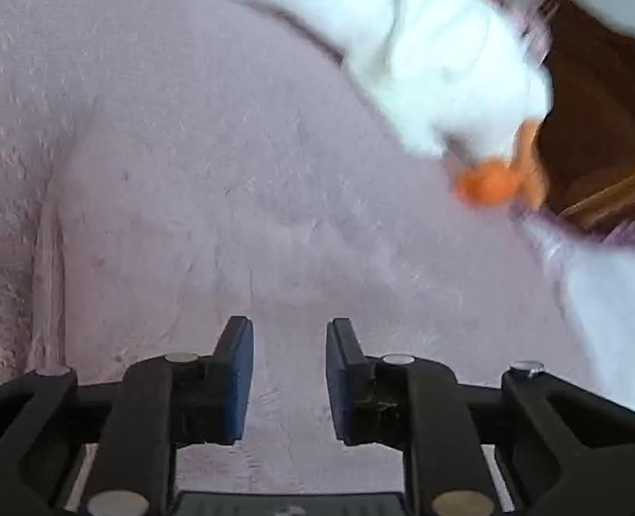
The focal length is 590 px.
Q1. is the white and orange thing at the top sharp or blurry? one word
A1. blurry

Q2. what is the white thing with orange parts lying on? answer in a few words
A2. a pale pink fuzzy fabric

Q3. I need to know if the point at pixel (262, 245) is closer than 80 centimeters to the camera.
A3. Yes.

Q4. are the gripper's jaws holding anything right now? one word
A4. no

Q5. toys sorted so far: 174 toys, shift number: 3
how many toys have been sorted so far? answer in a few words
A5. 174 toys

